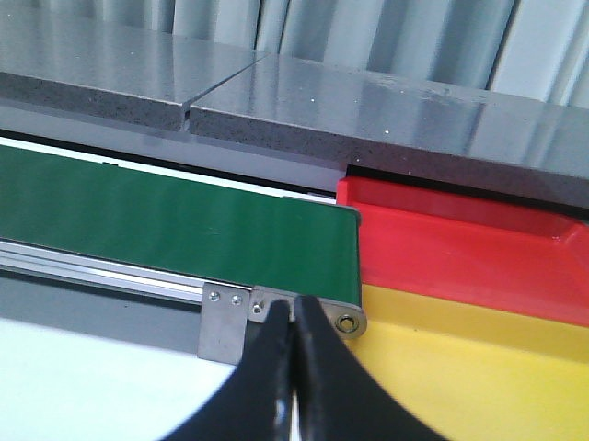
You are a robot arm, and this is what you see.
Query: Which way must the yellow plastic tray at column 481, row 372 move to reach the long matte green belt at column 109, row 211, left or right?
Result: left
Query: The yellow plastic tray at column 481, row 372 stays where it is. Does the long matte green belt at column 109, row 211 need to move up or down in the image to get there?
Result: down
